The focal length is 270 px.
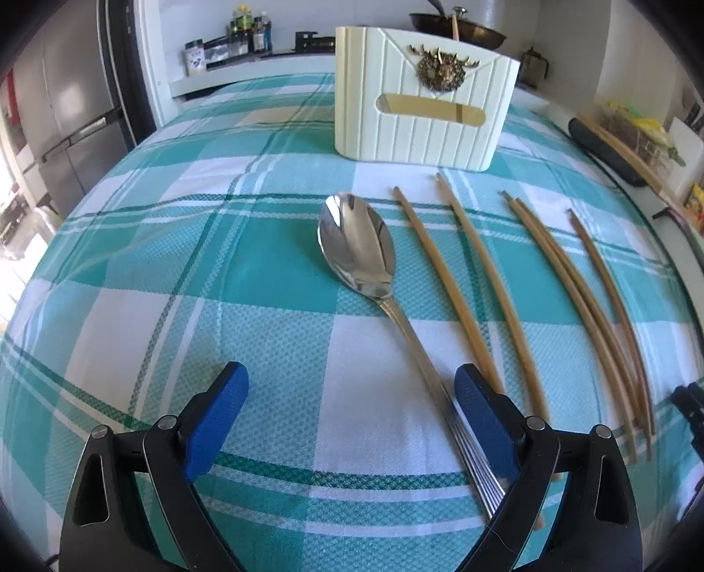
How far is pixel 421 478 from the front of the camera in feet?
0.294

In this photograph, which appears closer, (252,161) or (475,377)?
(475,377)

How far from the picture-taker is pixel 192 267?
0.492 ft

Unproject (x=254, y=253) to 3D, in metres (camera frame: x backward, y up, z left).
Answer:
(-0.157, 0.023, 0.058)

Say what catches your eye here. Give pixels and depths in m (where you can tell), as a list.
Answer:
- grey fridge [66,123]
- cream ribbed utensil holder [422,97]: 0.171 m
- steel spoon [357,246]: 0.140 m

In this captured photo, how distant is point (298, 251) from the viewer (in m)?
0.159

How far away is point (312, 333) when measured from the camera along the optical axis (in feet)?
0.421

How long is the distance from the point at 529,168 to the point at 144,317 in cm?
40.2

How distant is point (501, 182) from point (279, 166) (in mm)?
213

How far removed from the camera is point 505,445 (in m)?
0.064

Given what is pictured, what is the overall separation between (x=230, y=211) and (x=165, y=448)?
0.167 metres

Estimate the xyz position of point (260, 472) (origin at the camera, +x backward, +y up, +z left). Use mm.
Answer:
(-89, -75, 37)

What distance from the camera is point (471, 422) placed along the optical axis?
0.298 feet

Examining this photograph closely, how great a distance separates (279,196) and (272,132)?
5.64 inches

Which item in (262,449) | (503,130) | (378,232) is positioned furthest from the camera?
(503,130)

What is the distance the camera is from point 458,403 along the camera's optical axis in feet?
0.355

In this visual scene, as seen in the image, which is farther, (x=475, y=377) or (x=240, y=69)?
(x=240, y=69)

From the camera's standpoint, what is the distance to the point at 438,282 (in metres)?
0.148
